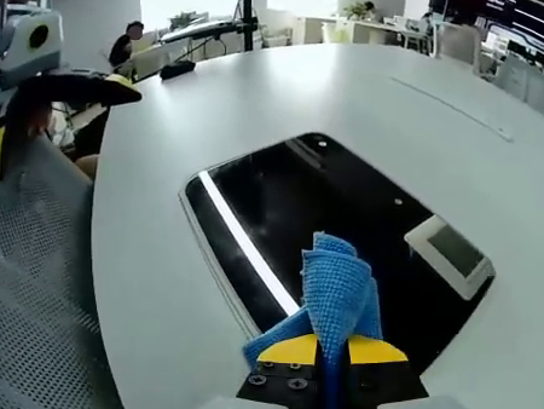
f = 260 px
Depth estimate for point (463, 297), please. 120 millimeters
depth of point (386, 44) 3293 millimeters
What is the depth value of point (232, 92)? 409 millimeters
